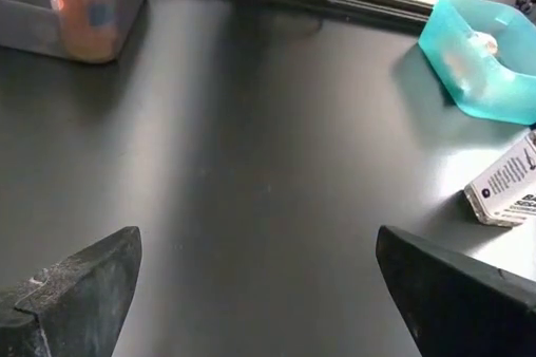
Q: When the teal bin located at 509,87 is dragged toward the photo's centre, which side of it leads, left or right? Return JSON.
A: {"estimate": "left"}
Q: If this image were split down the middle into two tiles, which tile would lack the part of the teal bin located at 509,87, right or left? Return JSON.
A: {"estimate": "left"}
Q: Does a leftward nudge carry the white-capped spice bottle located at 523,186 away from the centre or toward the centre of the image? Return JSON.
A: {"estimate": "toward the centre"}
